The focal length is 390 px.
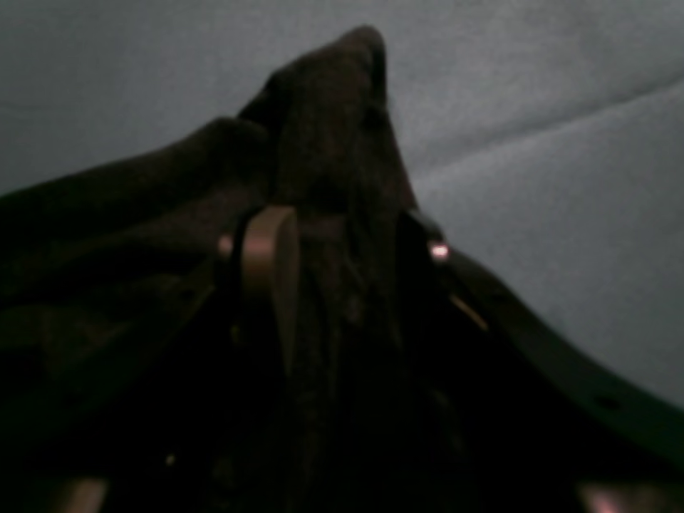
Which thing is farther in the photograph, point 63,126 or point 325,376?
point 63,126

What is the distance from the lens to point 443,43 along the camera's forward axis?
162 millimetres

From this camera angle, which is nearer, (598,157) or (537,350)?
(537,350)

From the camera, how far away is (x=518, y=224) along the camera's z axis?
0.143 m

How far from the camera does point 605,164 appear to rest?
146 mm

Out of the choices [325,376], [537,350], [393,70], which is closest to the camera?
[537,350]

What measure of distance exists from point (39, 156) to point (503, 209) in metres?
0.188

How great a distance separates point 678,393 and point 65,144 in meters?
0.247

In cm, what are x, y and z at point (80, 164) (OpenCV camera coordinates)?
(-10.8, -3.8, 16.1)

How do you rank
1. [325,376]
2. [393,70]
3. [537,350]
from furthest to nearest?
[393,70] > [325,376] > [537,350]

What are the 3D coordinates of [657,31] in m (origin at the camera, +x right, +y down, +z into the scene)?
(0.128, -0.091, 0.155)

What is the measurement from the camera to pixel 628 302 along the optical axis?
0.440 feet

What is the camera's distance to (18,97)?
17.0 centimetres

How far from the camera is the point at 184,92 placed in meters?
0.165

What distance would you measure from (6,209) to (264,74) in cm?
10.7

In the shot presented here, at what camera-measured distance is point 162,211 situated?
134 mm

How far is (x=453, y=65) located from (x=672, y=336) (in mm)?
128

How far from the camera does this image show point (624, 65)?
0.154 m

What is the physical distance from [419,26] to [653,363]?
0.510 ft

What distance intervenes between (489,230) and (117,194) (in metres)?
0.131

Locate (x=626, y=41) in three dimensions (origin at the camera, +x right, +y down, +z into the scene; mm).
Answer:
(115, -87, 156)

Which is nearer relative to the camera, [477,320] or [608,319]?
[477,320]

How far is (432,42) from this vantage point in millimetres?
163
